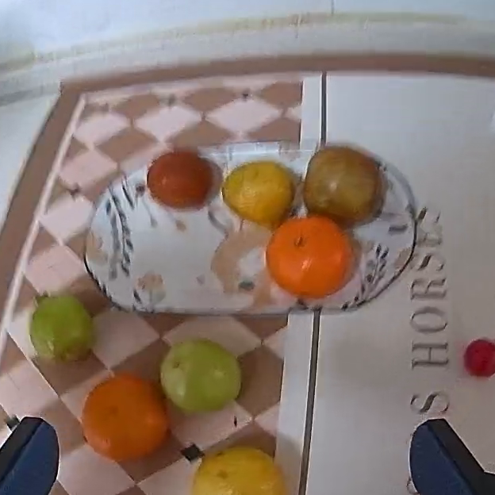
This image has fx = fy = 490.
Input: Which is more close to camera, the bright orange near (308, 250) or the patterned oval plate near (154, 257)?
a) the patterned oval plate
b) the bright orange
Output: b
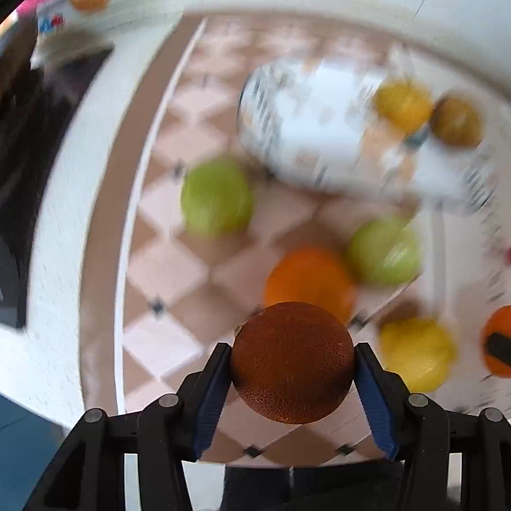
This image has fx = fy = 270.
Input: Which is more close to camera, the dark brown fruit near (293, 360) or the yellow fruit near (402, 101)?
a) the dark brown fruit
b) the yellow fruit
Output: a
